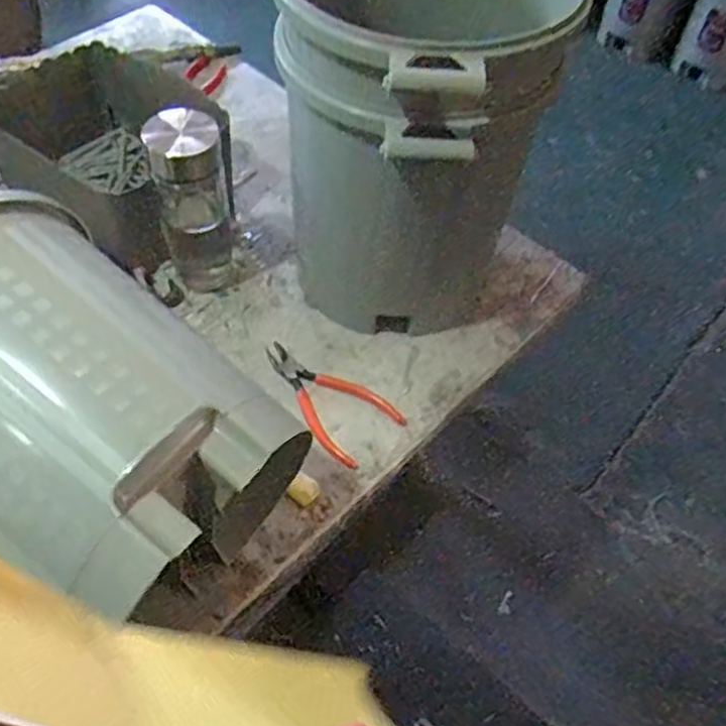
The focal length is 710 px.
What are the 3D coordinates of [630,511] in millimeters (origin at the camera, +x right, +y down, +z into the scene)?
(493, 277, 1320)

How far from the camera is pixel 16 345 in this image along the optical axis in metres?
0.411

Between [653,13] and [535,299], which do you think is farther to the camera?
[653,13]

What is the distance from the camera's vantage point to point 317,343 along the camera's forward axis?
2.393ft

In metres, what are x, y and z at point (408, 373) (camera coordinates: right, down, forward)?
(0.045, 0.011, 0.716)

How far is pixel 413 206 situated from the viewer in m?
0.619

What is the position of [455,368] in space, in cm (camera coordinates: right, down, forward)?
(9.3, 0.7, 72.1)

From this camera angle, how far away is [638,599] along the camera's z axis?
123.9cm

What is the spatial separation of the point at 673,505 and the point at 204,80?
115.6 cm

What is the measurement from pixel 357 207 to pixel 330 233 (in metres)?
0.057

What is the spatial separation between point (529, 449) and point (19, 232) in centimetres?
109.7

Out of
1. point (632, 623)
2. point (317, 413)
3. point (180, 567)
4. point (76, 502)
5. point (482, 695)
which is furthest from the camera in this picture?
point (632, 623)

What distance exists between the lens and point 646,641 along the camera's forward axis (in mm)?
1215

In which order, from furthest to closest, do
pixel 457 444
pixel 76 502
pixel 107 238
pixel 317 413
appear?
pixel 457 444
pixel 107 238
pixel 317 413
pixel 76 502

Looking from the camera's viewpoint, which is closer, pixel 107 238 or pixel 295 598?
pixel 107 238

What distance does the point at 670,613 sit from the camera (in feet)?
4.010

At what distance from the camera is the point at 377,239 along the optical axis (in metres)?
0.635

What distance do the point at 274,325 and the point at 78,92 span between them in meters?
0.390

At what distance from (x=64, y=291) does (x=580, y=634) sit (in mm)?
1117

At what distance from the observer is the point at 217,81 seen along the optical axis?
39.98 inches

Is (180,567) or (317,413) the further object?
(317,413)

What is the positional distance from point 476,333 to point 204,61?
58.9 cm

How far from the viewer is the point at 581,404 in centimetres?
144.8
